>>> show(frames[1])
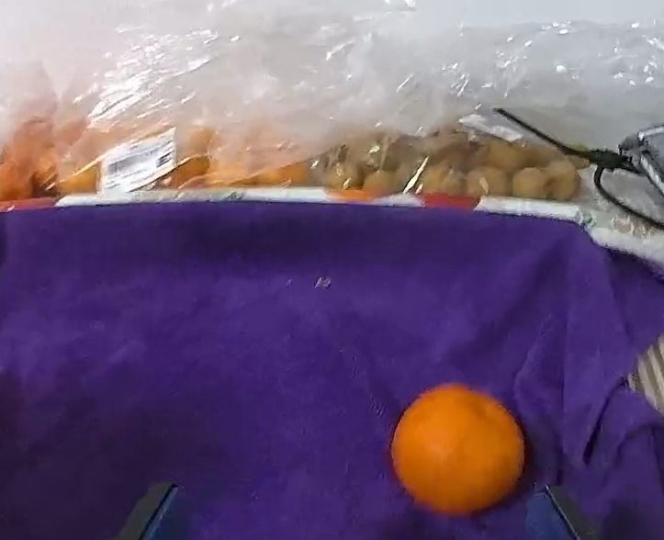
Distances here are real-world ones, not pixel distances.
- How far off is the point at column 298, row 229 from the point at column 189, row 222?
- 5.7cm
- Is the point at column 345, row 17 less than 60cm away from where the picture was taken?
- yes
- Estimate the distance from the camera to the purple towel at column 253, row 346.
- 24.5cm
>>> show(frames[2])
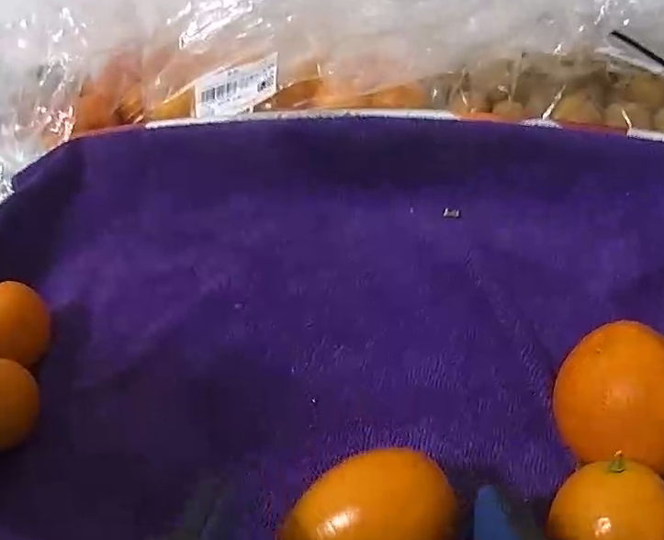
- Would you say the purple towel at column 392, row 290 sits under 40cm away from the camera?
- yes
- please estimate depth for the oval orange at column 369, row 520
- 10.7cm
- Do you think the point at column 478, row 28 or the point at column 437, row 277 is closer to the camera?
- the point at column 437, row 277
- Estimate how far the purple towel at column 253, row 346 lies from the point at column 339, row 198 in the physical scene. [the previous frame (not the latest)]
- 8.7cm
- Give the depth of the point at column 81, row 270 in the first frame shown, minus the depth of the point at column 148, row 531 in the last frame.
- 14.8cm
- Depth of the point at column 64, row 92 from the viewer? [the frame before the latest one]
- 38.4cm
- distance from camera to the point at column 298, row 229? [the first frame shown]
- 27.4cm
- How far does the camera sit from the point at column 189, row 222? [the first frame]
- 28.4cm
